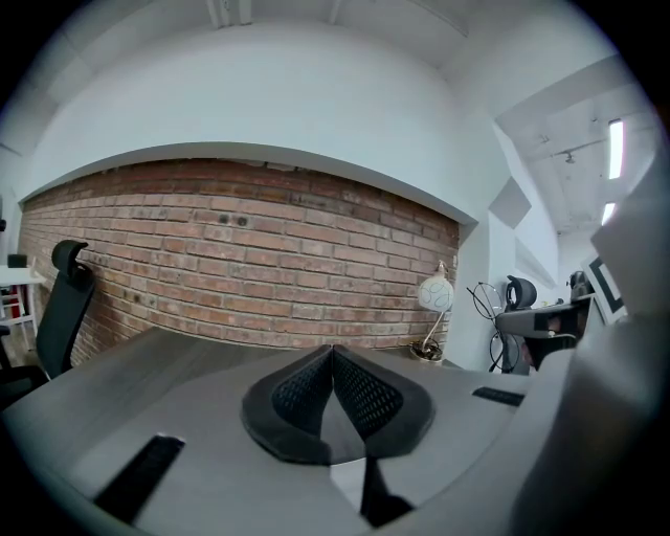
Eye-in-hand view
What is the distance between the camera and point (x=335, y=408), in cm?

29.7 cm.

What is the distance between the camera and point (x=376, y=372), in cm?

7.2 cm.

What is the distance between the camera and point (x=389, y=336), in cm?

65.6 cm.

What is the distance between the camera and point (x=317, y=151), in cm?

43.1 cm.

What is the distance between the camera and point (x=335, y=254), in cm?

59.2 cm.

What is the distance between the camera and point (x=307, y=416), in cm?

7.3 cm.

